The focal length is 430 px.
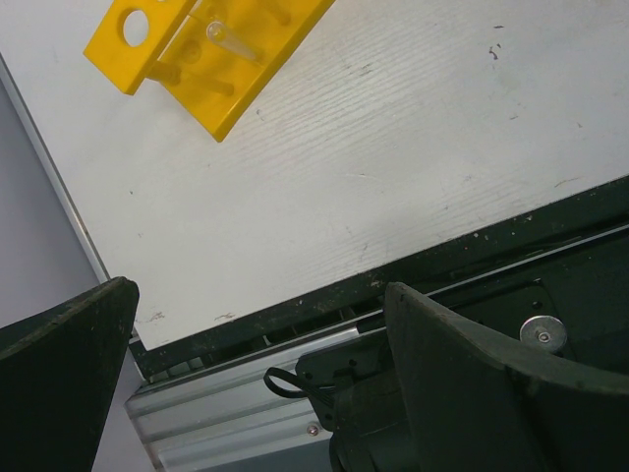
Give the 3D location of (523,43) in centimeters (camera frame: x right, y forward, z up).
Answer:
(13.5, 29.0, 12.5)

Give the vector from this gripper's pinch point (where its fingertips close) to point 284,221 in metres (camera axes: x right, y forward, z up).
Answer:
(-0.005, 0.198, 0.030)

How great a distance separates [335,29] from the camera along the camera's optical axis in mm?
309

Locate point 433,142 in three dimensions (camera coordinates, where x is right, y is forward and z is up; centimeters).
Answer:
(8.4, 31.3, 6.7)

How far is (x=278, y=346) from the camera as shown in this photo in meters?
0.38

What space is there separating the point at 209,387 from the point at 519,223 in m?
0.30

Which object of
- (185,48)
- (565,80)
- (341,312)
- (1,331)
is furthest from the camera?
(341,312)

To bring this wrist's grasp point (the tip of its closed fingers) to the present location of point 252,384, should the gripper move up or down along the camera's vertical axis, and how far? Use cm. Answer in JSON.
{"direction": "down", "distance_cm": 11.8}

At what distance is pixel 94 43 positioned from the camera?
250mm

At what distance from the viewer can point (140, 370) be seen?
426 millimetres

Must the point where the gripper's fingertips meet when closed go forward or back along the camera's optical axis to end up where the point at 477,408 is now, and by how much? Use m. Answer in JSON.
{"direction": "back", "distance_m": 0.064}

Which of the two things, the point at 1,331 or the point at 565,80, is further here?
the point at 565,80

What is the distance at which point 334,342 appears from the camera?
35.9 cm

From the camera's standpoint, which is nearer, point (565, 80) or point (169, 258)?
point (565, 80)

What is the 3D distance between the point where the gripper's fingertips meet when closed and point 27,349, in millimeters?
78

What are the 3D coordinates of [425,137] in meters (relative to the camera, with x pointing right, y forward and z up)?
(0.078, 0.313, 0.070)

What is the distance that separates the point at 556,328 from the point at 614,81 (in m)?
0.17

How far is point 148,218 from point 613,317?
14.47 inches

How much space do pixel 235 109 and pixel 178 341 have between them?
8.75 inches

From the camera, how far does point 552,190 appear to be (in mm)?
305

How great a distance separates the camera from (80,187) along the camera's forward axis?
37.8 centimetres

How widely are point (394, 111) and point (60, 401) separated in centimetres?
28.0

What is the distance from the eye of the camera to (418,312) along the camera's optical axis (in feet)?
0.39

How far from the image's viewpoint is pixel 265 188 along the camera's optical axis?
0.34m

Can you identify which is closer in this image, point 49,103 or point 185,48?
point 185,48

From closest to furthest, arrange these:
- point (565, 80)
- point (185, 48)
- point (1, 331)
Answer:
point (1, 331) → point (565, 80) → point (185, 48)

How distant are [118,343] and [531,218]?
287 mm
